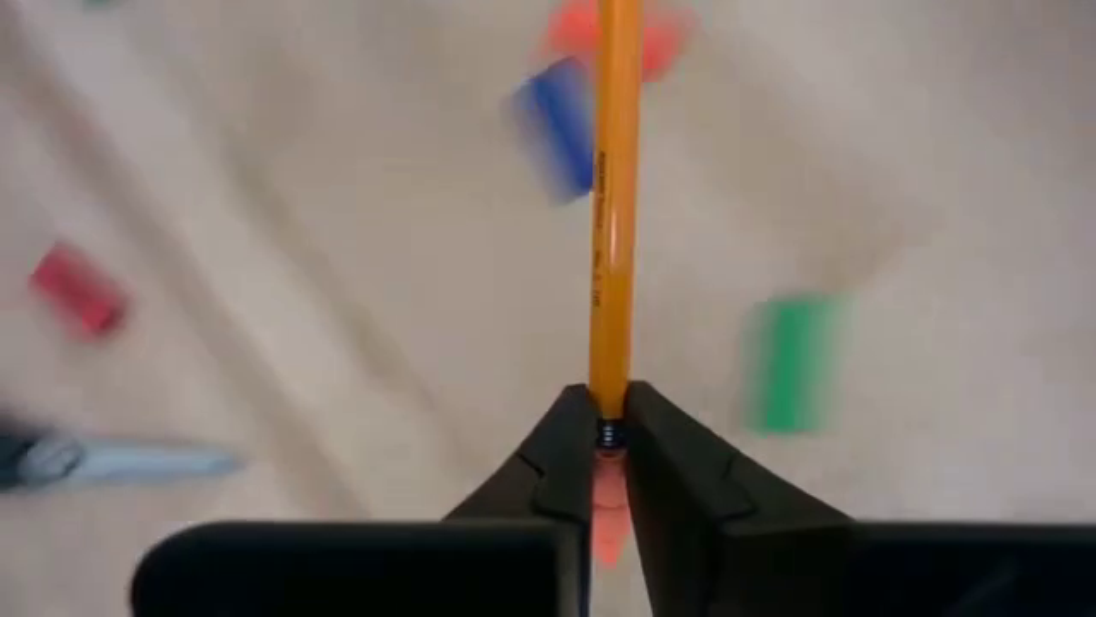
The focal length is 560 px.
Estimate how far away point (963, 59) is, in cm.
21.0
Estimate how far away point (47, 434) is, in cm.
24.2
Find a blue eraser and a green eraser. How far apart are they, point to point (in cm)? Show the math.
Blue eraser: at (553, 96), depth ≈ 22.6 cm
Green eraser: at (793, 335), depth ≈ 21.0 cm
Gap across the image ≈ 13.3 cm
Depth gap = 22.6 − 21.0 = 1.6 cm
Straight-line distance = √(gap across the image² + depth gap²) = √(13.3² + 1.6²) = 13.4 cm
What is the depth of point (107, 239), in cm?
24.5
